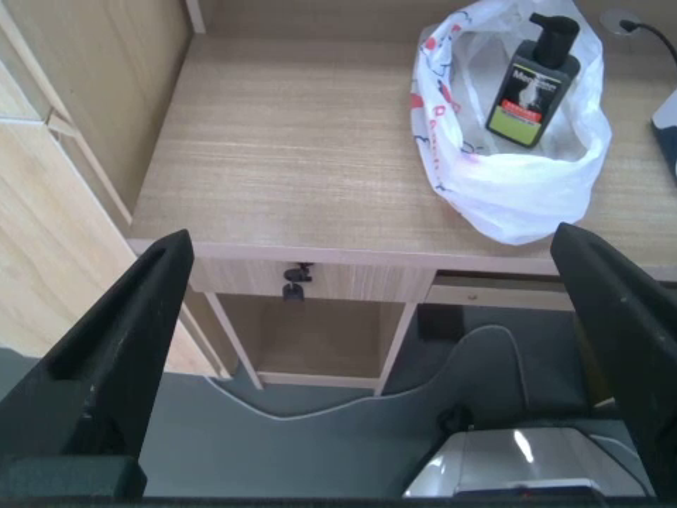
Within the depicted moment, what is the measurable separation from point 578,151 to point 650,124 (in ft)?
0.53

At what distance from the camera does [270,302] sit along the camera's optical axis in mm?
1067

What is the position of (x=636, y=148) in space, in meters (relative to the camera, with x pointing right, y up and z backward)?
(0.342, 0.120, -0.543)

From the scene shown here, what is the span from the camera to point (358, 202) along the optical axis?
485 millimetres

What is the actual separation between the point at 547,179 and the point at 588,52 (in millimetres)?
242

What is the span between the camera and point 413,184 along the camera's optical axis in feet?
1.64

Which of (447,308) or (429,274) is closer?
(429,274)

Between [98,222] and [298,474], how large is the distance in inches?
28.99

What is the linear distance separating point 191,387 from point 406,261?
31.68 inches

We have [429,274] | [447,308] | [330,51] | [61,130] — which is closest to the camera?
[61,130]

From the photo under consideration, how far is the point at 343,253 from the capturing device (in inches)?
18.09

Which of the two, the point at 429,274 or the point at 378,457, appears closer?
the point at 429,274

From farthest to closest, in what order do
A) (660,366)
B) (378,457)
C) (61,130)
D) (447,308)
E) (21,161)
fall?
(447,308) > (378,457) > (21,161) > (61,130) > (660,366)

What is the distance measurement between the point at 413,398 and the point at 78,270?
777 mm

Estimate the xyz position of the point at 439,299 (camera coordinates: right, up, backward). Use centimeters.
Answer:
(12.5, -5.8, -58.5)

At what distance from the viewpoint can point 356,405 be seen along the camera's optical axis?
3.536 ft

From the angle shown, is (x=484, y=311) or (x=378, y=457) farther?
(x=484, y=311)

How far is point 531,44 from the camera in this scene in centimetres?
46.6

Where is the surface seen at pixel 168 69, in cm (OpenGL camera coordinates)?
(-20.8, 22.5, -56.8)

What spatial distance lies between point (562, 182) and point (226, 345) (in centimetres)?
76.1

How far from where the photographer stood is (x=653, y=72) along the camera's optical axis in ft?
2.02

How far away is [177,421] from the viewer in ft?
3.43

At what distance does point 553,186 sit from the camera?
1.347 feet
